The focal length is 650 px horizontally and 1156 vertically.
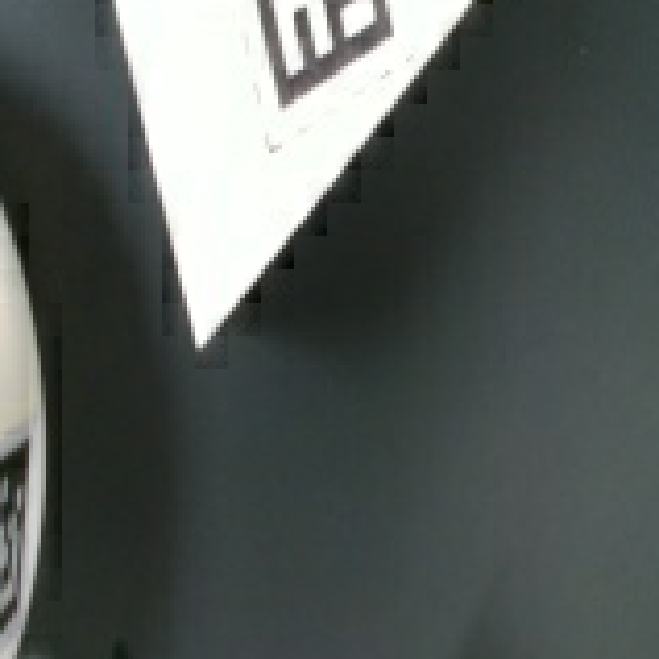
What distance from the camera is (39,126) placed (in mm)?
136

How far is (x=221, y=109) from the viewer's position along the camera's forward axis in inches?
4.16

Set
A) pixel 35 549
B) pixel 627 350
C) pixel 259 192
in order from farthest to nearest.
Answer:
pixel 627 350
pixel 35 549
pixel 259 192

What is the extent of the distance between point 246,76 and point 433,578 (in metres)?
0.078

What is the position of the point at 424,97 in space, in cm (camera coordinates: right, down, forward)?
(2.1, -2.9, 14.3)

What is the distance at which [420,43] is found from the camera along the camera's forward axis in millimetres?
108

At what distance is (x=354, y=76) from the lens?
10.7cm

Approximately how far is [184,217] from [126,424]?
45 millimetres

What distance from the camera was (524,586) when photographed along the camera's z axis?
15.0 cm

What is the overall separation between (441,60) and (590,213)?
4.0 cm

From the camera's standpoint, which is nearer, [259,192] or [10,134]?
[259,192]

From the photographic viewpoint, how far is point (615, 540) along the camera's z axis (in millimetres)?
152

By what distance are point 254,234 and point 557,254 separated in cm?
7.6

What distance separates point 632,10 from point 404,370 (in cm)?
6.9

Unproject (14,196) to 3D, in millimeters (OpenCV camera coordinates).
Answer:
(-63, -15, 137)

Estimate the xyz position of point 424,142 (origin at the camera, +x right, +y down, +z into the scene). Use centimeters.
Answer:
(2.1, -2.3, 14.3)

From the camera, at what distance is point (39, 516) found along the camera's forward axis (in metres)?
0.129

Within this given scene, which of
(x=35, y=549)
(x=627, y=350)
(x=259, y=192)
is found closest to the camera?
(x=259, y=192)

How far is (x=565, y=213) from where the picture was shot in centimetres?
14.7

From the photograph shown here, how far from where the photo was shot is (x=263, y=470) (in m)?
0.143

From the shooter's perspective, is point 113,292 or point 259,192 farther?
point 113,292

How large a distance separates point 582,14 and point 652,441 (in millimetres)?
58
